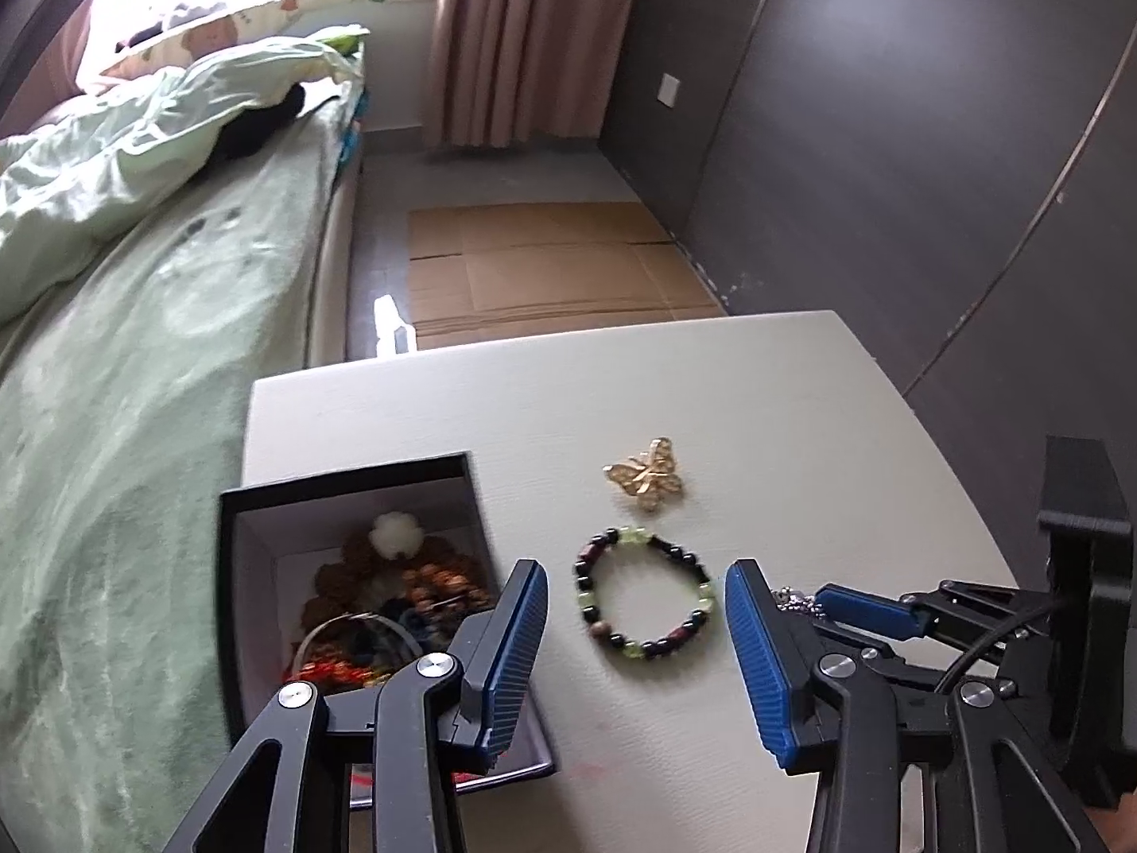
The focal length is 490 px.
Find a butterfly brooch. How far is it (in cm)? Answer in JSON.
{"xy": [644, 478], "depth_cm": 24.6}
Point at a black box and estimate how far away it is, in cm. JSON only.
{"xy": [277, 532], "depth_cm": 15.8}
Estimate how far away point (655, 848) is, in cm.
14.7
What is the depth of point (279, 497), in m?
0.15
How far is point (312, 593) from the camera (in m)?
0.17
